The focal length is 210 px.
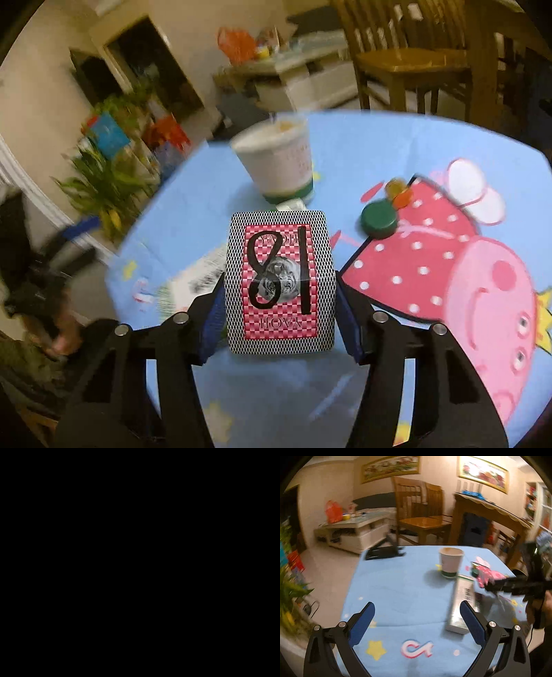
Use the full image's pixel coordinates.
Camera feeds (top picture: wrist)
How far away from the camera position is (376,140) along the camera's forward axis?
212 millimetres

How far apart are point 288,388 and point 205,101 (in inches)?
134.13

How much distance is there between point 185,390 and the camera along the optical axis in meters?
0.04

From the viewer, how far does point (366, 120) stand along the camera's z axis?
0.789 ft

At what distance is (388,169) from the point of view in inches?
7.14

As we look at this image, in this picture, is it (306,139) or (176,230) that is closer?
(306,139)

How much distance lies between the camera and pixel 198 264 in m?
0.17

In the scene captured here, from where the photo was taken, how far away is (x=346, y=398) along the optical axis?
0.300ft

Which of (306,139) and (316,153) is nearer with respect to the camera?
(306,139)

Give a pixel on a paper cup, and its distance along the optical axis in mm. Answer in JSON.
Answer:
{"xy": [276, 162], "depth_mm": 158}

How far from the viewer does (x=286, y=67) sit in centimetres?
93.2

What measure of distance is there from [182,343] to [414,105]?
4.774 ft

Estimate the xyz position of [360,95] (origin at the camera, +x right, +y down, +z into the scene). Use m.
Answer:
(0.406, -0.618, 0.826)

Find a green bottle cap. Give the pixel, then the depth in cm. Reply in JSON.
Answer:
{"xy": [379, 220], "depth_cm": 14.5}

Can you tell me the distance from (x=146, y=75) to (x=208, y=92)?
111.4 centimetres

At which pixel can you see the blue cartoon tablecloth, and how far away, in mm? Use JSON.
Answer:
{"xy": [363, 145], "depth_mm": 215}

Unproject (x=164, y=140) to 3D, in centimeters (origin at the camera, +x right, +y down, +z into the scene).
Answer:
(-101.0, -75.5, 163.1)

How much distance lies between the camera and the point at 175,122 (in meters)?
1.70

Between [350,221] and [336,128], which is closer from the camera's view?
[350,221]

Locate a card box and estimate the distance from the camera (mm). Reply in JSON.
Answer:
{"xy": [280, 283], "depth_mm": 101}

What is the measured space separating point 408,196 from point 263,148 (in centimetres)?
12.5
